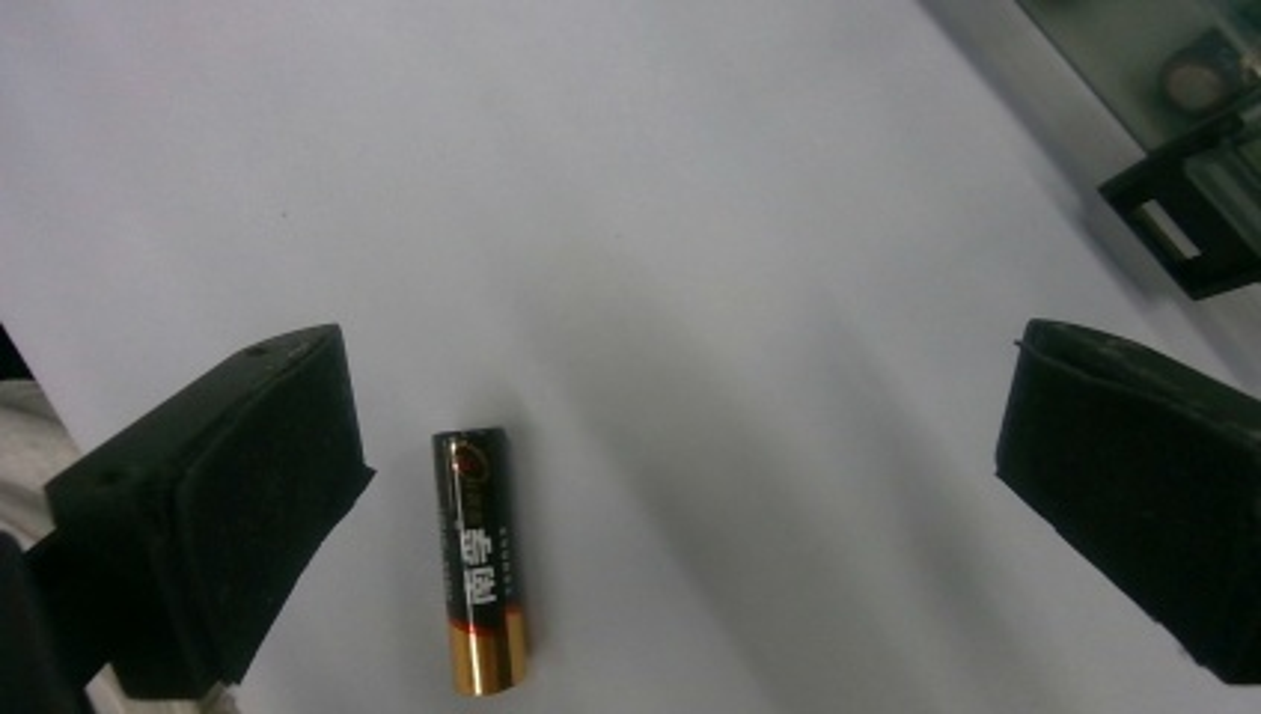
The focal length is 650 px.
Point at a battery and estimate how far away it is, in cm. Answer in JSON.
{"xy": [483, 560], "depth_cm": 11.9}
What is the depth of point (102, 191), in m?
0.146
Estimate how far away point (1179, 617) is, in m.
0.065
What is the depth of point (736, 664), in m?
0.128
